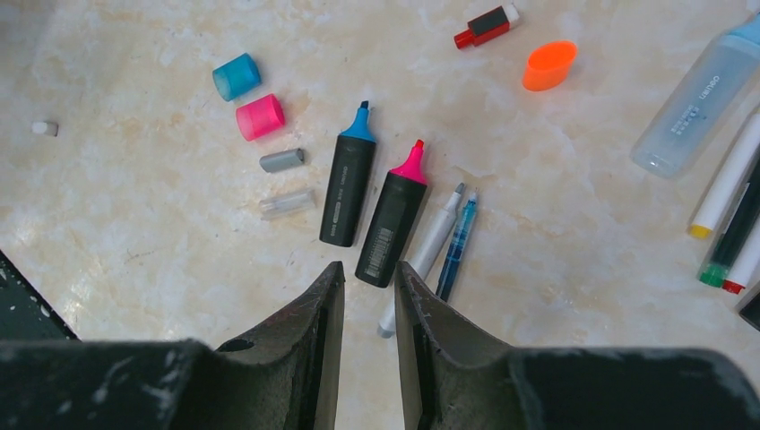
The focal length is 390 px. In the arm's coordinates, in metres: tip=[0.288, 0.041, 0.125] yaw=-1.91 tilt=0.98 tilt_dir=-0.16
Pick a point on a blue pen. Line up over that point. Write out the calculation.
Blue pen: pixel (454, 253)
Where the gripper would land: (416, 262)
Gap right in the picture: about 0.025 m
Gap up in the picture: about 0.007 m
Picture right, in the arm's axes = (cos(yaw), sin(yaw)) = (cos(-1.91), sin(-1.91)) = (-0.333, -0.943)
Picture up, in the arm's axes = (-sin(yaw), cos(yaw)) = (0.943, -0.333)
Move = gap right * picture right + gap up * picture up = 0.025 * (-0.333, -0.943) + 0.007 * (0.943, -0.333) = (-0.002, -0.026) m
Target = tip + move = (0.288, 0.041) + (-0.002, -0.026) = (0.286, 0.015) m
Length of the move = sqrt((-0.002)^2 + (-0.026)^2) = 0.026 m
Lined up before the move (within 0.02 m)? 0.026 >= 0.02, so no
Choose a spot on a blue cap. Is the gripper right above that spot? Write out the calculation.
Blue cap: pixel (236, 76)
Where the gripper would land: (416, 262)
Gap right in the picture: about -0.132 m
Gap up in the picture: about 0.137 m
Picture right, in the arm's axes = (cos(yaw), sin(yaw)) = (cos(-1.91), sin(-1.91)) = (-0.333, -0.943)
Picture up, in the arm's axes = (-sin(yaw), cos(yaw)) = (0.943, -0.333)
Move = gap right * picture right + gap up * picture up = -0.132 * (-0.333, -0.943) + 0.137 * (0.943, -0.333) = (0.173, 0.079) m
Target = tip + move = (0.288, 0.041) + (0.173, 0.079) = (0.461, 0.120) m
Length of the move = sqrt(0.173^2 + 0.079^2) = 0.190 m
Lined up (within 0.02 m)? 0.190 >= 0.02, so no
